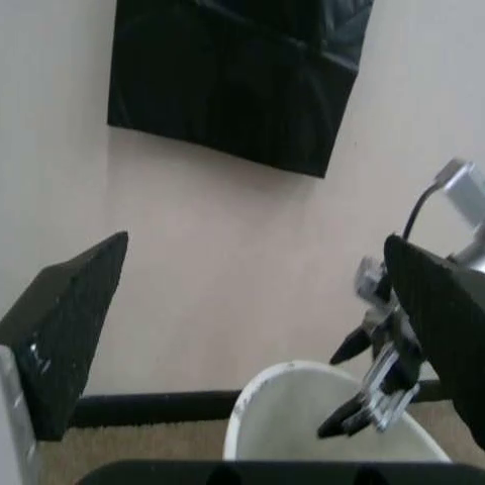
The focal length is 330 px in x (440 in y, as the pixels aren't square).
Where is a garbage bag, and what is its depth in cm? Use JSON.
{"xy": [249, 80], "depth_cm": 39.9}
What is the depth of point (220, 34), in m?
0.37
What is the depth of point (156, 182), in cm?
44.3
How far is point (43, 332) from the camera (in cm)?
7.6
